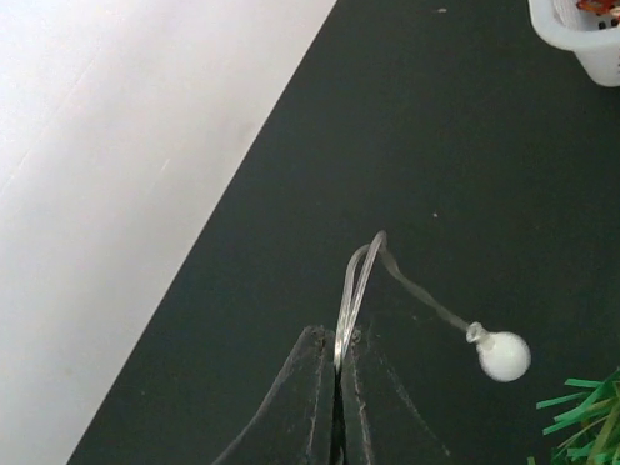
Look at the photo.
[INFO] the round white bulb at pixel (504, 354) physical width: 3.3 centimeters
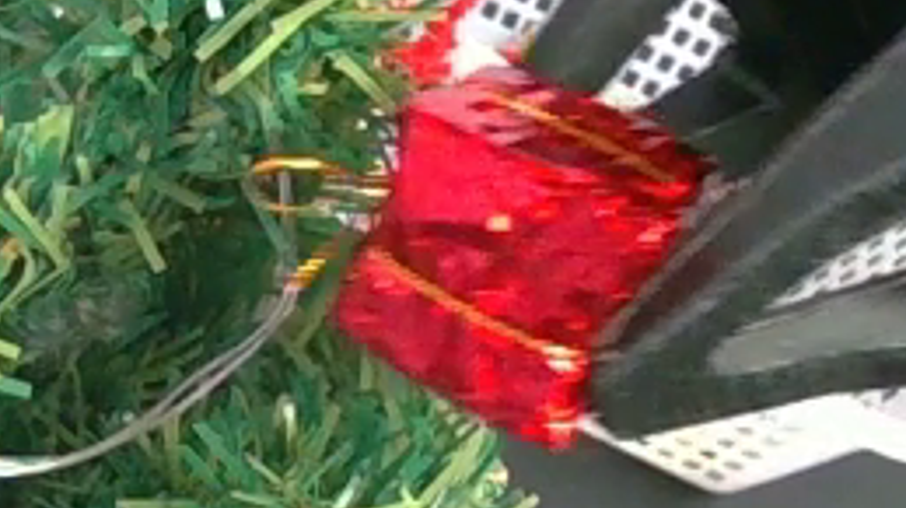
[INFO] the red foil gift ornament at pixel (540, 201) physical width: 3.1 centimeters
